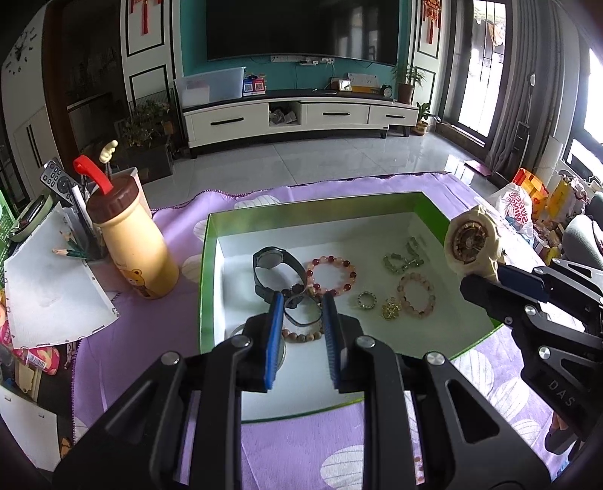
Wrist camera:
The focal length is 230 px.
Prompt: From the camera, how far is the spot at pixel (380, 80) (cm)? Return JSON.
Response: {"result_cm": 173.1}

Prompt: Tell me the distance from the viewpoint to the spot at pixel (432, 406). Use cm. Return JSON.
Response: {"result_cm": 4.8}

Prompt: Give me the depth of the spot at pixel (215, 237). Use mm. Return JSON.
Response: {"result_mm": 244}

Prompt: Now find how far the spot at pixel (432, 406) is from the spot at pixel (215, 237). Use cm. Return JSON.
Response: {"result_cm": 24.5}

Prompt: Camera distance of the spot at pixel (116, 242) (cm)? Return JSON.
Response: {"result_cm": 17.5}

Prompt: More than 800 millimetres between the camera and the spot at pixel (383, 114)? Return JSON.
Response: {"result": true}

